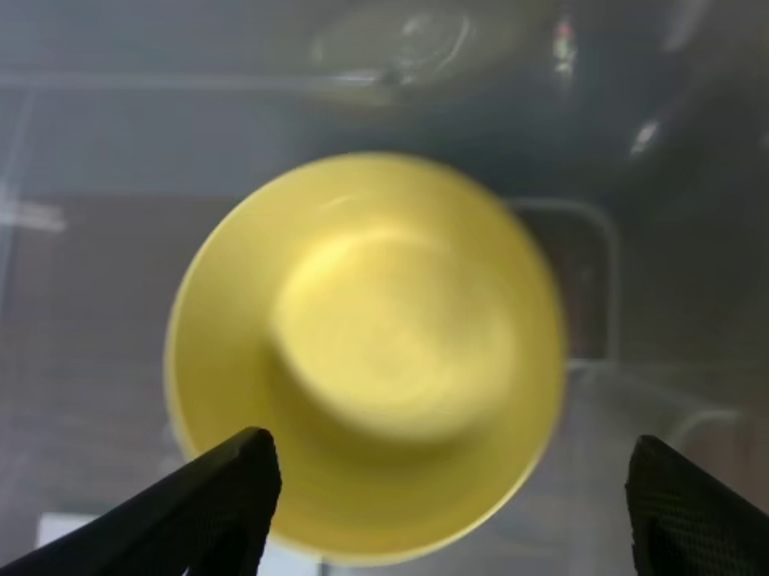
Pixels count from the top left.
What does the arm have to do, in the gripper's frame, to bring its fingertips to the container located at (683, 128)? right: 10.4 cm / up: 3.9 cm / forward: 16.7 cm
How far ahead, along the approach direction, is the yellow cup located at (366, 327) from the gripper fingers? 10.8 cm
Left/right offset of the yellow cup located at (366, 327) with respect to the end effector? left: 3.2 cm
